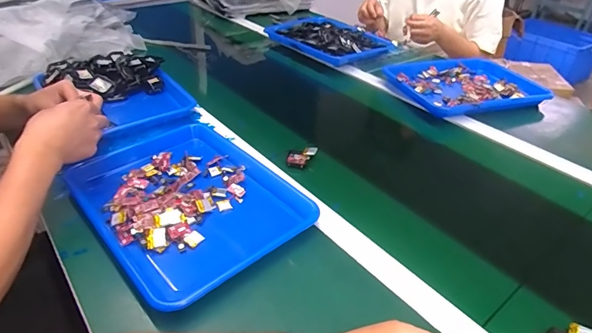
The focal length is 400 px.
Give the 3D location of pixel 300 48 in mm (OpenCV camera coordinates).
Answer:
(13, -317, 1070)

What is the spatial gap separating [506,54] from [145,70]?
7.617 feet

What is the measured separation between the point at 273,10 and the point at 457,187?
93.5cm

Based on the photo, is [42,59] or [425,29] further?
[425,29]

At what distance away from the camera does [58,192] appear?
591mm

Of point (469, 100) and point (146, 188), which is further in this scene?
point (469, 100)

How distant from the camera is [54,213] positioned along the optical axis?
57.6 centimetres

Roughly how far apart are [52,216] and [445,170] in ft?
4.246

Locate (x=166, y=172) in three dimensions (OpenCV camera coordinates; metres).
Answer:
(-0.202, 0.009, 0.618)

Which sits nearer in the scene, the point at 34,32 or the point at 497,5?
the point at 34,32

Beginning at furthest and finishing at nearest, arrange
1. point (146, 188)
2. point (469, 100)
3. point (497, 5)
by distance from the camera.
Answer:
point (497, 5), point (469, 100), point (146, 188)

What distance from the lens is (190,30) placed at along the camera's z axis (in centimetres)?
142.1

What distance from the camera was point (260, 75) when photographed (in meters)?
1.489

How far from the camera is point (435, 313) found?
1.497 ft

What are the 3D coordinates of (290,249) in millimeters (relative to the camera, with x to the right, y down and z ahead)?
(-8, 109, 523)

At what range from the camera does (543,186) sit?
26.71 inches

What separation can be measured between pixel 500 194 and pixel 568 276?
464 millimetres

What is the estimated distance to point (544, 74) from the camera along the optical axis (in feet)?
6.679

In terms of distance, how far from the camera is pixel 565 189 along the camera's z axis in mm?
648

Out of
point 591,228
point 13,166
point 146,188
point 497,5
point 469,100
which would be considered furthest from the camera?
point 497,5

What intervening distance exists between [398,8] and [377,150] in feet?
1.673

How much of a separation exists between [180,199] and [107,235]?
103 millimetres

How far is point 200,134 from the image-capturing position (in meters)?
0.715
